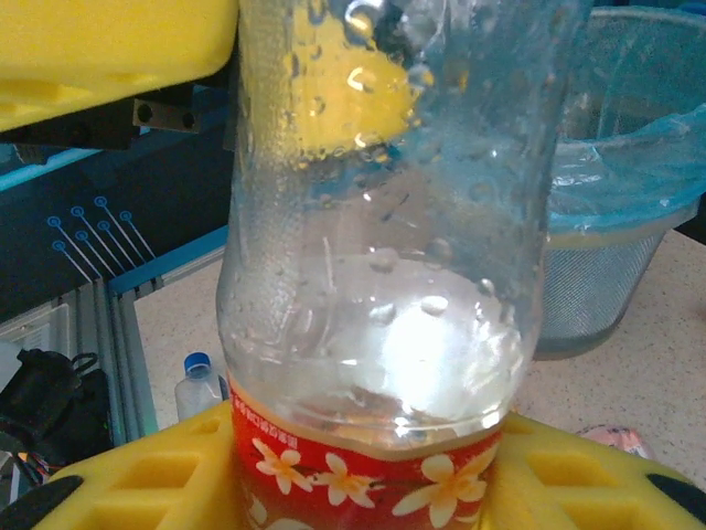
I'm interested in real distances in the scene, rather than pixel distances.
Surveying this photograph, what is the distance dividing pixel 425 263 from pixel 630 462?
0.044 meters

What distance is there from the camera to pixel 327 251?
0.068 m

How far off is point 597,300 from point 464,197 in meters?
0.395

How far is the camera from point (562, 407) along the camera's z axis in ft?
1.442

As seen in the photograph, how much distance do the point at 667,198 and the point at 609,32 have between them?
21.9 cm

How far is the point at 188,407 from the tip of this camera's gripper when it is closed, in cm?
47.5

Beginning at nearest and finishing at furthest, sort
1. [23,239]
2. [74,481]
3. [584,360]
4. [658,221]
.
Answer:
[74,481], [658,221], [584,360], [23,239]

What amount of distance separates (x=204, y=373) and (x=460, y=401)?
0.518 metres

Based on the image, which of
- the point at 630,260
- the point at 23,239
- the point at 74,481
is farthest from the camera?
the point at 23,239

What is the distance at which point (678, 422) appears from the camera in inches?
16.11

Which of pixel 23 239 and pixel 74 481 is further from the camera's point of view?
pixel 23 239

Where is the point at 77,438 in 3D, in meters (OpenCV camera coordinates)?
(-0.302, 0.185, 0.467)

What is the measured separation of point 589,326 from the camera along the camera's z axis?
1.418 feet

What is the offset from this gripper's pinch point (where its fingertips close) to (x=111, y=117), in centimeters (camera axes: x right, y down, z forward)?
(-7.5, -8.0, 3.6)

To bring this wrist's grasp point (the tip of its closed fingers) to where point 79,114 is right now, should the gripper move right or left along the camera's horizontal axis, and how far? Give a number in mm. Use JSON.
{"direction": "left", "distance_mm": 78}

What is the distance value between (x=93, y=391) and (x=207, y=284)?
8.37 inches

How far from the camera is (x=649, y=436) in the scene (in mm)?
405

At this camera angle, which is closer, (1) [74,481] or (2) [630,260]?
(1) [74,481]

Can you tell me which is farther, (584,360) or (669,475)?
(584,360)

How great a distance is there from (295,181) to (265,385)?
0.033 meters

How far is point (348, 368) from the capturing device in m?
0.065

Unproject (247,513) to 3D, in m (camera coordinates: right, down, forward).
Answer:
(-0.019, 0.044, 0.076)

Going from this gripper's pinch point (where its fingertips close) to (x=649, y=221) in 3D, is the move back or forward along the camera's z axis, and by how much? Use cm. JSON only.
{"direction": "forward", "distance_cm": 22.2}

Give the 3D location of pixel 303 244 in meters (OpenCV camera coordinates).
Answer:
(-0.008, -0.004, 0.069)

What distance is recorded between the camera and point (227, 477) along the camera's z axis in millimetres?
70

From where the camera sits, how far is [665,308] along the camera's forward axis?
0.497 metres

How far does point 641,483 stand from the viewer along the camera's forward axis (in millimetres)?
60
